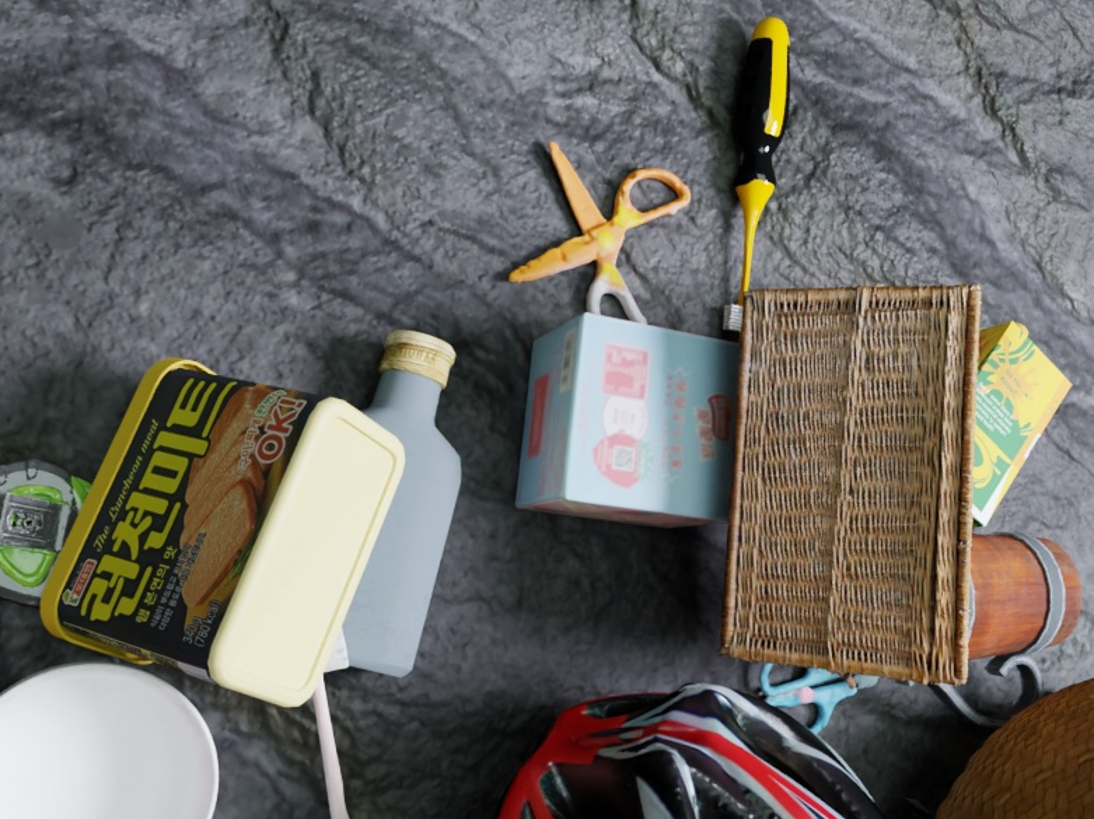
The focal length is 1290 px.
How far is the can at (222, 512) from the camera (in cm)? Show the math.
Endpoints: (296, 390), (187, 673)
True span ≈ 13.0 cm
Apparent span = √((296 - 187)² + (673 - 390)²) = 303 px
Distance from the camera = focal length × true span / apparent span = 1290 × 13.0 / 303 = 55.3 cm
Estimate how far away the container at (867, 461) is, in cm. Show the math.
Endpoints: (857, 287), (844, 673)
True span ≈ 19.2 cm
Apparent span = √((857 - 844)² + (673 - 287)²) = 386 px
Distance from the camera = focal length × true span / apparent span = 1290 × 19.2 / 386 = 64.2 cm
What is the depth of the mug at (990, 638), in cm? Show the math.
Endpoints: (1037, 538), (980, 727)
True span ≈ 11.3 cm
Apparent span = √((1037 - 980)² + (727 - 538)²) = 197 px
Distance from the camera = focal length × true span / apparent span = 1290 × 11.3 / 197 = 74.0 cm
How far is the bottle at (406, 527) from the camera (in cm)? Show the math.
Endpoints: (424, 332), (391, 677)
True span ≈ 16.7 cm
Apparent span = √((424 - 391)² + (677 - 332)²) = 347 px
Distance from the camera = focal length × true span / apparent span = 1290 × 16.7 / 347 = 62.1 cm
